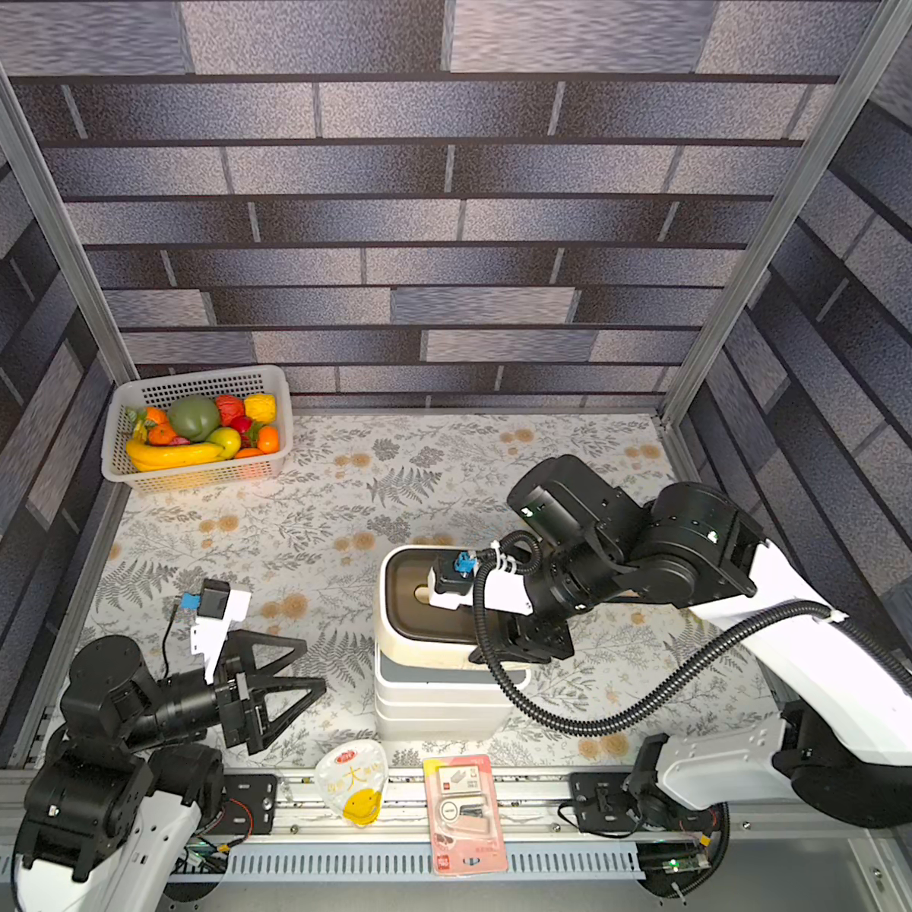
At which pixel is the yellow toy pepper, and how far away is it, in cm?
(261, 407), 116.6 cm
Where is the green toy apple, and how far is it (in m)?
(229, 438), 1.068 m
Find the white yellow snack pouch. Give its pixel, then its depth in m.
(351, 776), 0.698 m
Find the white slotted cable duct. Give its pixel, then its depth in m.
(365, 862), 0.721 m
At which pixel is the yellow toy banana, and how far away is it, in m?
(141, 456), 1.068 m
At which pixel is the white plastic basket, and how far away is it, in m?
(194, 429), 1.089 m
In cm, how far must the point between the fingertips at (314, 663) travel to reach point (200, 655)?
11.8
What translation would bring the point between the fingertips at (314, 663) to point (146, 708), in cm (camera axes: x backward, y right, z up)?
8.7, -14.2, -0.9
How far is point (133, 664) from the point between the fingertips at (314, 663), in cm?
18.6
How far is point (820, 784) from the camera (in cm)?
44.0
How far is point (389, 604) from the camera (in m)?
0.57
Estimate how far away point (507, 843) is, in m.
0.73
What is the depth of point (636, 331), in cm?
112.2
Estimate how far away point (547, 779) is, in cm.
78.9
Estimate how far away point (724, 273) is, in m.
1.02
